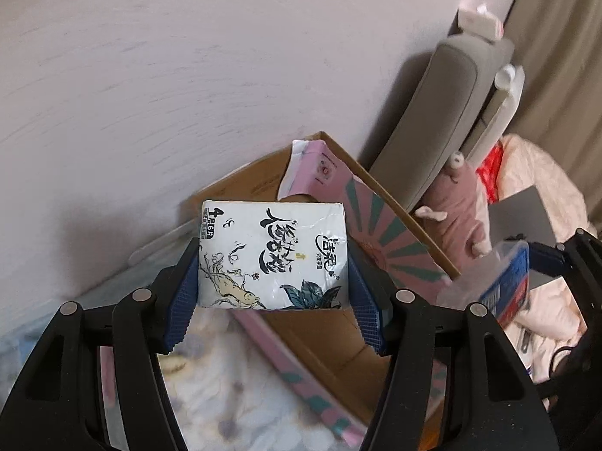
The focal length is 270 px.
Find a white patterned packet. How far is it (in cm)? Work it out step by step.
Pixel: (265, 256)
Endpoints: (198, 254), (346, 257)
Apparent span = sqrt((346 - 198)^2 + (257 - 254)^2) = 148 px
Real span: about 6.3 cm
Distance = focal length * real span / apparent span = 270 * 6.3 / 148 = 11.5 cm
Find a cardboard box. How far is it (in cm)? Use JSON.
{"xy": [325, 340], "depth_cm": 26.6}
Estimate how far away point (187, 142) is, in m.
0.23
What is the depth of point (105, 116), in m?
0.16
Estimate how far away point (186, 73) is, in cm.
18.1
